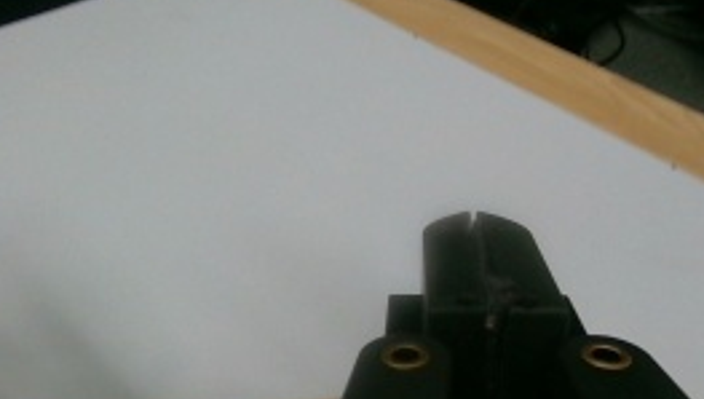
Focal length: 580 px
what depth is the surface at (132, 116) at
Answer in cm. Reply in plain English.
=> The camera is separated from the surface at (132, 116) by 36 centimeters.
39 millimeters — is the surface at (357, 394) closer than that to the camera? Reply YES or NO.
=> NO.
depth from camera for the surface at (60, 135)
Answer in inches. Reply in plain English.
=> In camera coordinates, the surface at (60, 135) has a depth of 14 inches.
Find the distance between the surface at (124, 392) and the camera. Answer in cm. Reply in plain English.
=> In camera coordinates, the surface at (124, 392) has a depth of 23 centimeters.
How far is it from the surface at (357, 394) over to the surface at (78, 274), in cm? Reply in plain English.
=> In the real scene, the surface at (357, 394) and the surface at (78, 274) are separated by 25 centimeters, point to point.
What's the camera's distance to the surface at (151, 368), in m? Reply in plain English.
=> The surface at (151, 368) has a depth from the camera of 0.24 meters.
